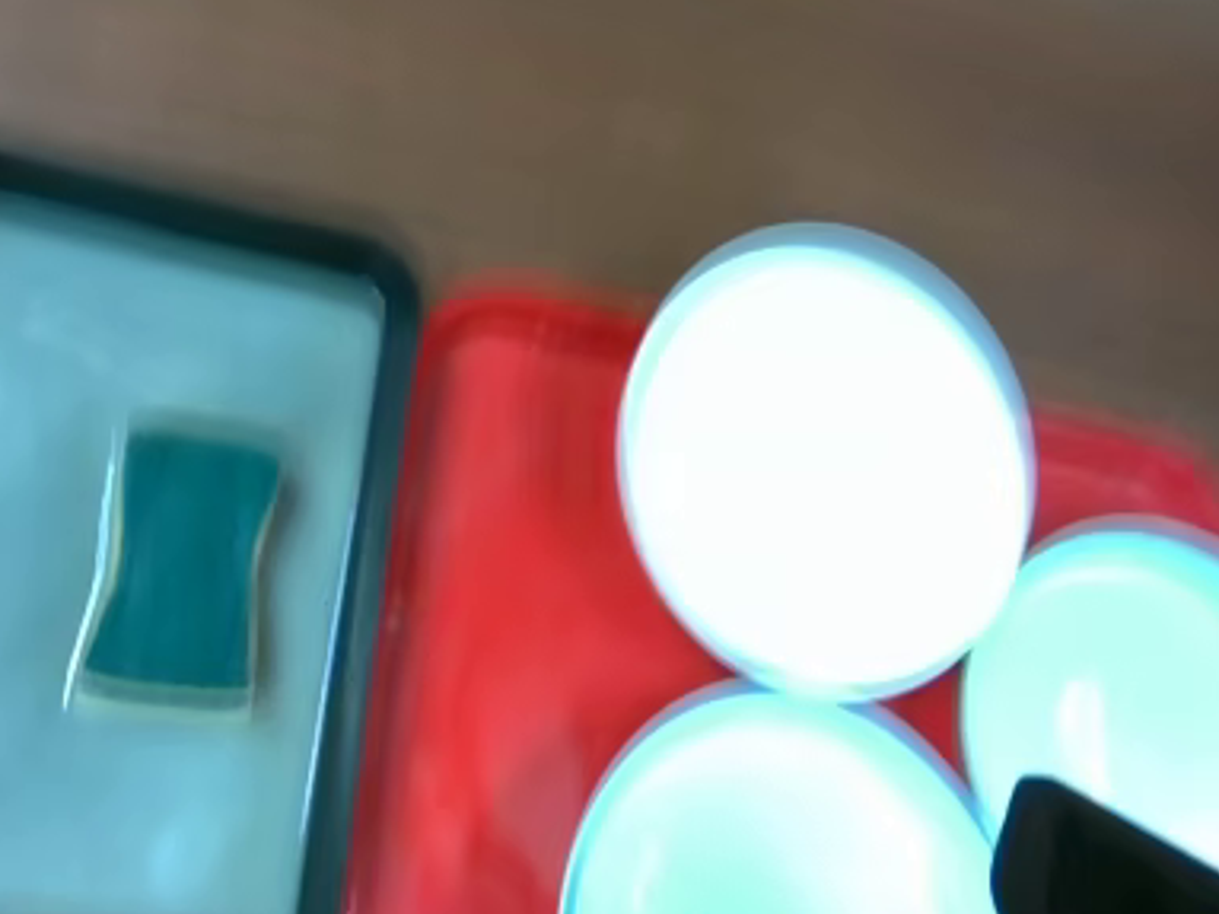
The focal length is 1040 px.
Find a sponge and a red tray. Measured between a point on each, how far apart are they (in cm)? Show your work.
Sponge: pixel (195, 482), depth ≈ 34.7 cm
Red tray: pixel (539, 654), depth ≈ 39.2 cm
Gap in the image plane ≈ 13.5 cm
Depth gap = 39.2 − 34.7 = 4.5 cm
Straight-line distance = √(gap in the image plane² + depth gap²) = √(13.5² + 4.5²) = 14.2 cm
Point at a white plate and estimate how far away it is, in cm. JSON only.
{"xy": [822, 444], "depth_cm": 44.4}
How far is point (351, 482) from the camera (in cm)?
38.9
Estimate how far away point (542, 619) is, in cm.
39.6
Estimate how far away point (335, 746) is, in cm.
35.9
